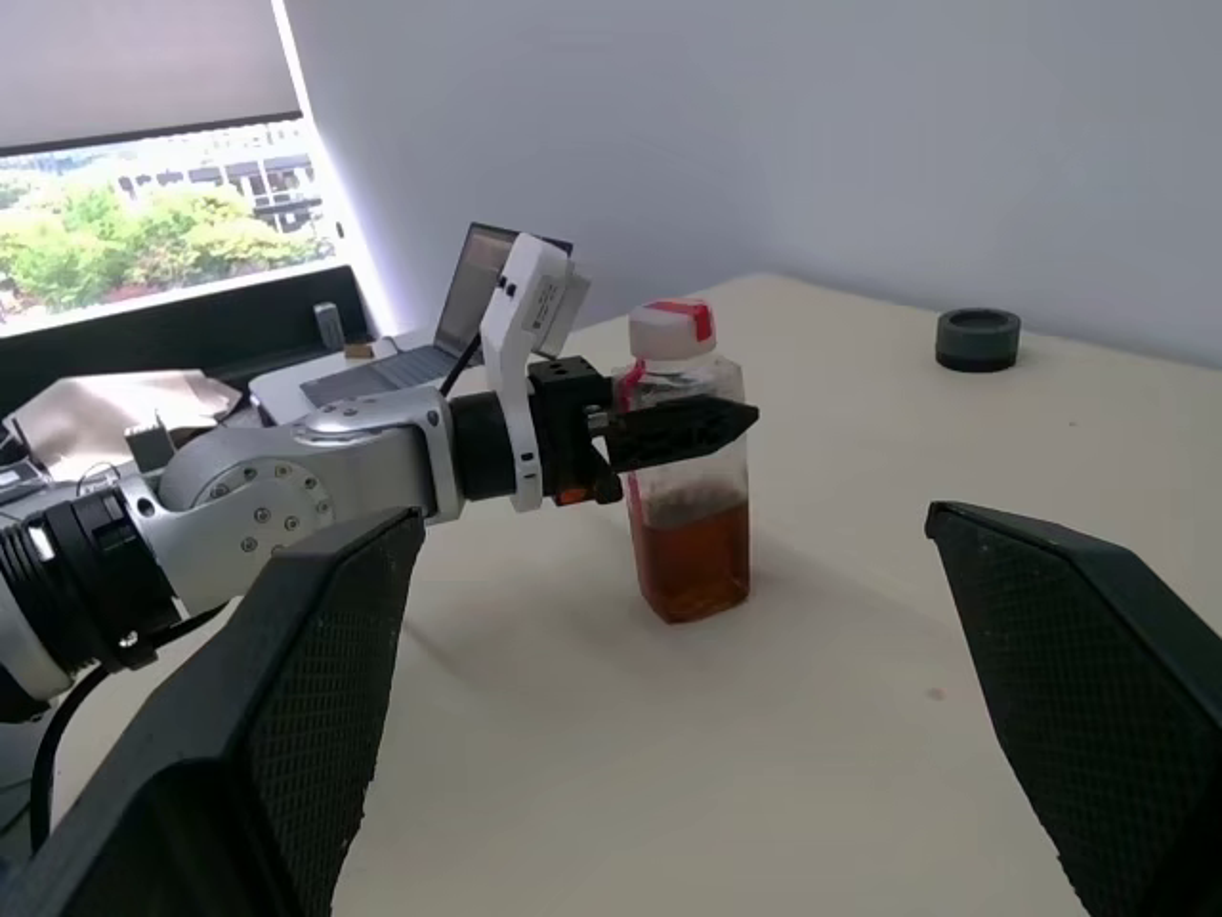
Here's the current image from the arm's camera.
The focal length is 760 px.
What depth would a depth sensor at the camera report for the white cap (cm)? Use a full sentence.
Along the camera's viewing axis, the white cap is 31.8 cm out.

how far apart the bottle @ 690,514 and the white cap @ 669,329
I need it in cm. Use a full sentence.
The Euclidean distance from the bottle @ 690,514 to the white cap @ 669,329 measures 8.8 cm.

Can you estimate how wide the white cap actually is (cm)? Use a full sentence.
Edge to edge, the white cap spans 3.6 cm.

